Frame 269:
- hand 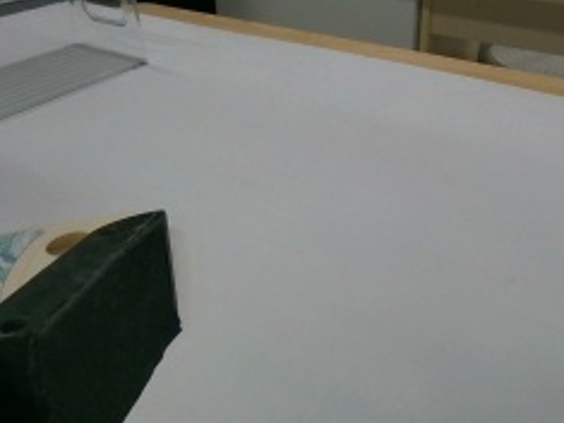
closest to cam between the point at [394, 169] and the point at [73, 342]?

the point at [73, 342]

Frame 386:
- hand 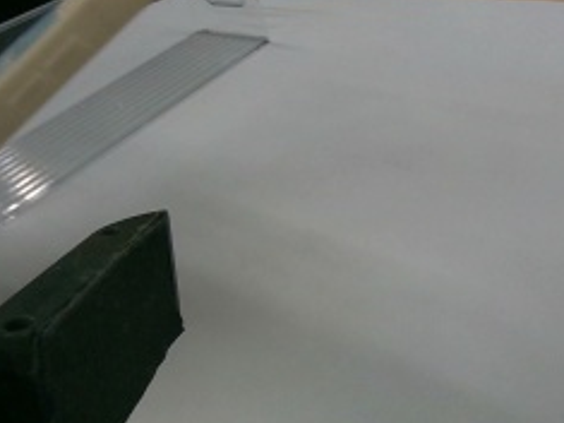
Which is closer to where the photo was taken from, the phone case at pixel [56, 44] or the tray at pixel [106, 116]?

the phone case

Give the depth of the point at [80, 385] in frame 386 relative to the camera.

~7.1 cm

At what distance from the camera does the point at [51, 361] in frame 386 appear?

~6.6 cm

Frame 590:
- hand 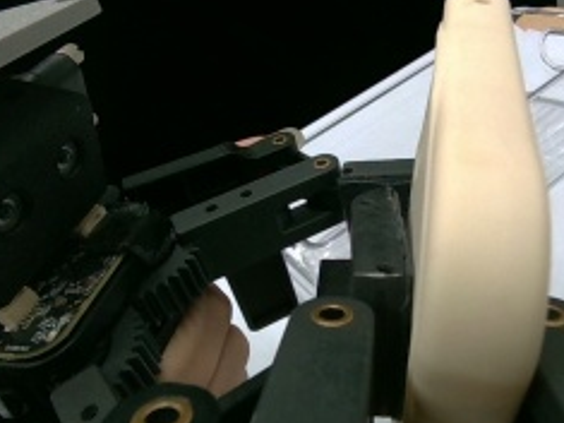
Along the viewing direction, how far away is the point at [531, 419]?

~5.9 cm

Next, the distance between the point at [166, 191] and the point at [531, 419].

~12.6 cm

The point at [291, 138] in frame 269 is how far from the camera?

~33.9 cm

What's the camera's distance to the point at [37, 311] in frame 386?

~6.8 cm

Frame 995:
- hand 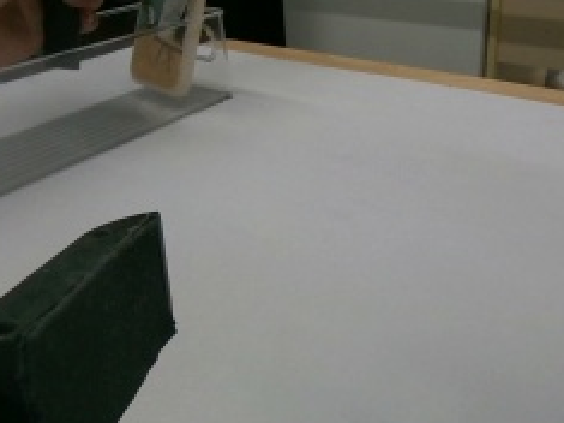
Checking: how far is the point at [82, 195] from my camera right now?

~34.3 cm

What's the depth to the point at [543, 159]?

~31.1 cm

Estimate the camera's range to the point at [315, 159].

~34.9 cm

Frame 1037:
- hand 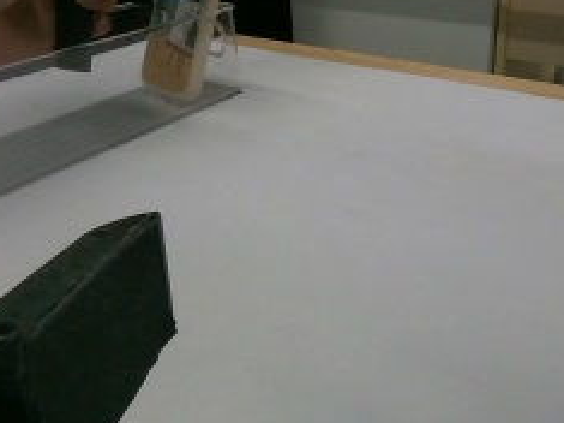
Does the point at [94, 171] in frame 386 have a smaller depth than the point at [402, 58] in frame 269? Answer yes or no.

yes

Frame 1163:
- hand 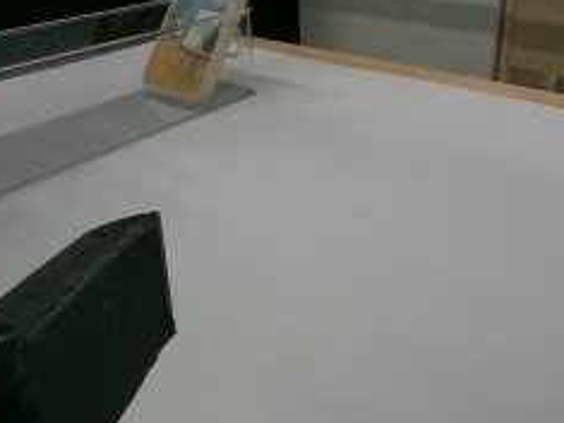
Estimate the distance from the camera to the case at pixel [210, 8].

~44.7 cm

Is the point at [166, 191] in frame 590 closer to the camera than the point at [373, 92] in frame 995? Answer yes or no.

yes

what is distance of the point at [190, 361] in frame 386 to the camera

~21.4 cm

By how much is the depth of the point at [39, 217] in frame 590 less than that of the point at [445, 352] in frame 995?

6.9 cm

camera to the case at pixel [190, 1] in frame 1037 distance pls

~41.3 cm

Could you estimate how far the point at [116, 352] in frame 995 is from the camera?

~8.1 cm

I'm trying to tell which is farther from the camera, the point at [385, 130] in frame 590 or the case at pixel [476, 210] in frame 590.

the point at [385, 130] in frame 590

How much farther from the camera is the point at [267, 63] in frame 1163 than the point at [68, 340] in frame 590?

44.8 cm

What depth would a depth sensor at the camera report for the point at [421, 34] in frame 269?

~149.6 cm

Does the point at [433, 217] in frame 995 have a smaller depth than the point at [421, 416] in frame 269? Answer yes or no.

no

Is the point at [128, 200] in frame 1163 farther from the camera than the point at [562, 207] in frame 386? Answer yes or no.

yes

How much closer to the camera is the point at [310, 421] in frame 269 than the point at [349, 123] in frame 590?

30.1 cm

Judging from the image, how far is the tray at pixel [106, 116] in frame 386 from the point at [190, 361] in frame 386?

~24.4 cm

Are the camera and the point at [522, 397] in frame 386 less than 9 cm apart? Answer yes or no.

no

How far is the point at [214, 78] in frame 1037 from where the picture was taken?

~46.9 cm

